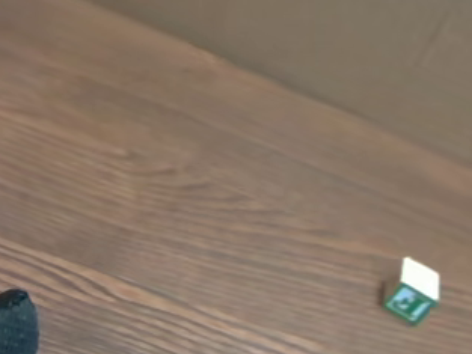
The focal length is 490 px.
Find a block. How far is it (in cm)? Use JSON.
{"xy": [410, 297], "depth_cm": 35.0}
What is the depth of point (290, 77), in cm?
62.7
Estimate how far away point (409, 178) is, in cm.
55.1
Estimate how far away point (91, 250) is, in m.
0.293
